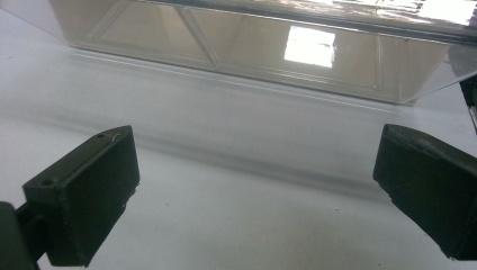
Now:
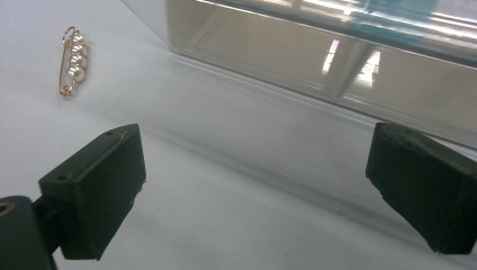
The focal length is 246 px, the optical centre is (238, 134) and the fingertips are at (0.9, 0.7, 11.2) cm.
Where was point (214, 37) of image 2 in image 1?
[110, 28]
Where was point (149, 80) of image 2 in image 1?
[47, 76]
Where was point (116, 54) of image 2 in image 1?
[13, 56]
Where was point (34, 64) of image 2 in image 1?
out of view
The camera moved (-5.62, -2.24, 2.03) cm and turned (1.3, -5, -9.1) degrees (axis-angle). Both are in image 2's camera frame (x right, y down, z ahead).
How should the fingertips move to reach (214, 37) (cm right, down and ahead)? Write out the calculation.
Same point in image 1: (110, 28)
Lens distortion: small
With the camera's turn undone = (110, 28) rotated by (-1.3, 5, 9.1) degrees = (154, 22)
Parallax in x = 154 − 214 = -60 px
Pixels from centre = 154 − 238 = -84 px
Depth = (focal length × move right − pixels from centre × move ahead) ÷ parallax = (246 × (-5.62) − (-84) × 2.03) ÷ (-60) = (-1382.52 − (-170.52)) ÷ (-60) = -1212 ÷ (-60) = 20.2 cm
Right of the camera = (x − centre x) × depth ÷ focal length = (214 − 238) × 20.2 ÷ 246 = -2.0 cm
Down from the camera = (y − centre y) × depth ÷ focal length = (37 − 134) × 20.2 ÷ 246 = -8.0 cm
Offset = (right, down, depth) − fingertips = (-2.0, -8.0, 20.2) − (0.9, 0.7, 11.2) = (-2.9, -8.7, 9.0) cm
Between the fingers? no
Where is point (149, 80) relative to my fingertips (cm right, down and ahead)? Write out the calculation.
Same point in image 1: (47, 76)
Lens distortion: small
With the camera's turn undone = (47, 76) rotated by (-1.3, 5, 9.1) degrees = (90, 59)
Parallax in x = 90 − 149 = -59 px
Pixels from centre = 90 − 238 = -148 px
Depth = (focal length × move right − pixels from centre × move ahead) ÷ parallax = (246 × (-5.62) − (-148) × 2.03) ÷ (-59) = (-1382.52 − (-300.44)) ÷ (-59) = -1082.08 ÷ (-59) = 18.3 cm
Right of the camera = (x − centre x) × depth ÷ focal length = (149 − 238) × 18.3 ÷ 246 = -6.6 cm
Down from the camera = (y − centre y) × depth ÷ focal length = (80 − 134) × 18.3 ÷ 246 = -4.0 cm
Offset = (right, down, depth) − fingertips = (-6.6, -4.0, 18.3) − (0.9, 0.7, 11.2) = (-7.5, -4.7, 7.1) cm
Between the fingers? no
